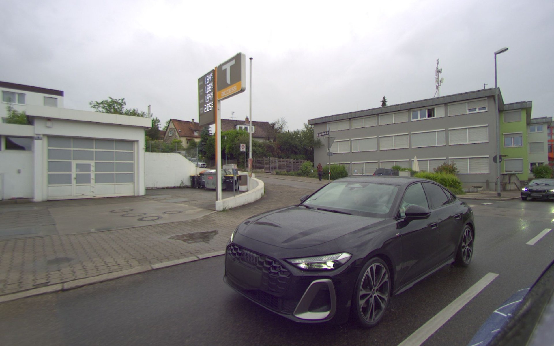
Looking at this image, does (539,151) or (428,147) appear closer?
(428,147)

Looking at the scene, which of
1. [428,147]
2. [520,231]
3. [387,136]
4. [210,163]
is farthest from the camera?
[210,163]

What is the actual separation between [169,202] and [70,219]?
4436 mm

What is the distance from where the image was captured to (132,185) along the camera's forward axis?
16920 mm

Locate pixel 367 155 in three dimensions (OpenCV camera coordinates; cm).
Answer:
(1291, -186, 3916)

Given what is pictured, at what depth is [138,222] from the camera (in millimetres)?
8188

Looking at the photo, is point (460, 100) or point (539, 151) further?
point (539, 151)

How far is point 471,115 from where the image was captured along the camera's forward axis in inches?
1236

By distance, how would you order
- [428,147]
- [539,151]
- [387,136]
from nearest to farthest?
[428,147]
[387,136]
[539,151]

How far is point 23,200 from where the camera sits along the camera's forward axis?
13183 mm

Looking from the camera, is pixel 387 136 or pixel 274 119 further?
pixel 274 119

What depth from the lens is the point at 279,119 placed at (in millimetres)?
47420

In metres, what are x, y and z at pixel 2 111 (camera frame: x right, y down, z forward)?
(-27.90, -5.75, 29.54)

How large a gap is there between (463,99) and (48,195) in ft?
124

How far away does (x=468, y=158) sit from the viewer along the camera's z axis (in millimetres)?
31628

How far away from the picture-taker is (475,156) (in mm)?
31197

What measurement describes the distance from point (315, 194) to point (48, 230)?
6805 mm

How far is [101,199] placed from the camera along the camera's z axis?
15.0 m

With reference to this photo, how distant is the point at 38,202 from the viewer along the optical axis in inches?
537

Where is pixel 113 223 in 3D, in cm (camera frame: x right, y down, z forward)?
(-449, 144, 804)

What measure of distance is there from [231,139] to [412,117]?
22930 mm

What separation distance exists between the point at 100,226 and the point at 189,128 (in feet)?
224

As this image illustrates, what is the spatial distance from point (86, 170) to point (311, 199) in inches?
606
